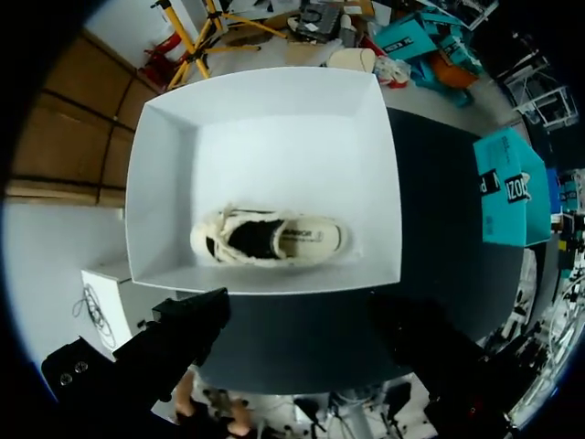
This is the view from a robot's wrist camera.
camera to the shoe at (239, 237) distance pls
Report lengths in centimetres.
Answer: About 28.3 cm.
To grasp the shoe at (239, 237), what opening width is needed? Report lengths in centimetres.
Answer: About 7.2 cm.
